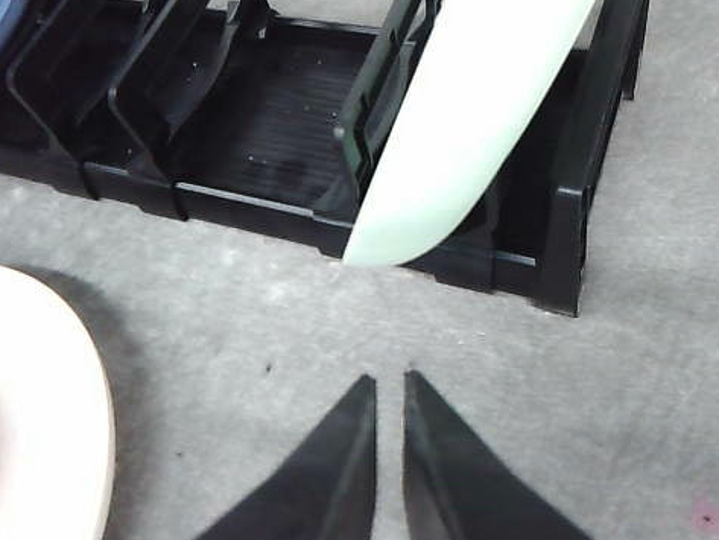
please estimate depth for the spot at (x=566, y=513)
No need to be exact. 22 cm
Can you tell me whether the plate seen at (x=41, y=371) or the spot at (x=578, y=136) is closer to the camera? The spot at (x=578, y=136)
Give the 3D distance separating the plate seen at (x=41, y=371) and the spot at (x=12, y=137). No need to be exact. 13 cm
Is the spot at (x=710, y=339) less than 50 cm out from the lens? Reply YES or NO. YES
Which is further into the scene, the spot at (x=12, y=137) or the spot at (x=399, y=262)? The spot at (x=12, y=137)
Any idea how far the spot at (x=107, y=432) is from the spot at (x=578, y=136)? No need to be exact. 19 cm
From the camera, how far is the spot at (x=424, y=476)? No need to be exact. 9 cm
